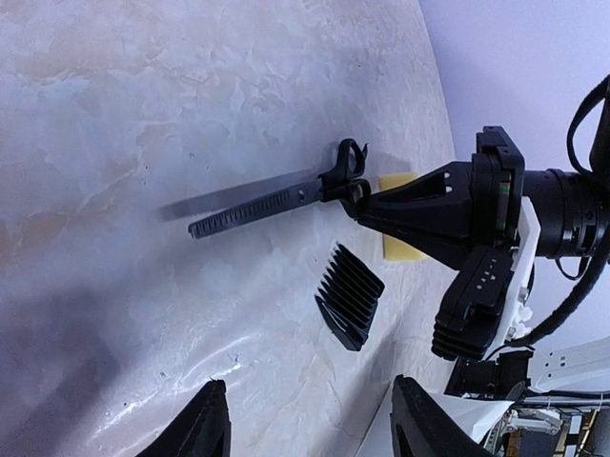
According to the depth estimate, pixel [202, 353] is 12 centimeters from the camera.
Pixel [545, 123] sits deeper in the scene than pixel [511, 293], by 38 centimeters.
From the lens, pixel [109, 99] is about 10 centimeters away.
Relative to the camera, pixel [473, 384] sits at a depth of 49 centimeters.
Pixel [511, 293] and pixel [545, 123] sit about 57 centimeters from each other.
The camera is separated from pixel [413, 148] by 35 centimeters.
